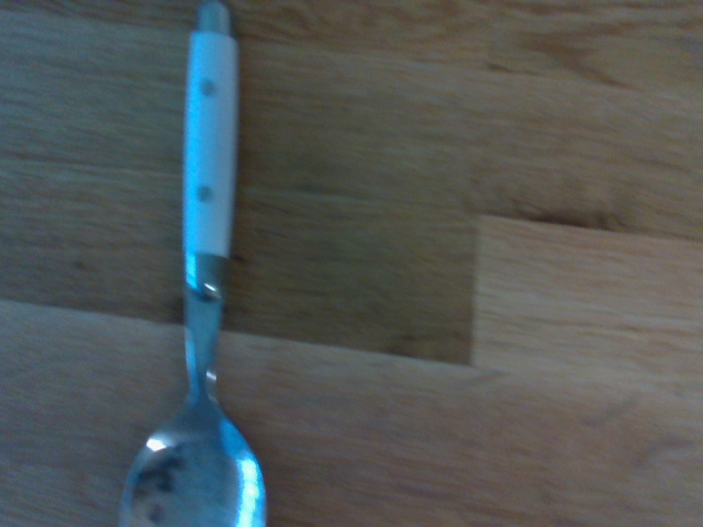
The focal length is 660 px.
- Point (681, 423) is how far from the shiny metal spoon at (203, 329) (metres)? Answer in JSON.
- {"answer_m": 0.161}
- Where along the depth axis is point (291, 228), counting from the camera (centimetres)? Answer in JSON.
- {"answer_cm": 23.4}
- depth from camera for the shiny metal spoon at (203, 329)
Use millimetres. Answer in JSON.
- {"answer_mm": 224}
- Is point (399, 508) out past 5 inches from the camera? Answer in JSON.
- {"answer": true}
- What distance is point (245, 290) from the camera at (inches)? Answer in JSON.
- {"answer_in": 9.1}
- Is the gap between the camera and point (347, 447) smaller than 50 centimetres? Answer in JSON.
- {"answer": true}
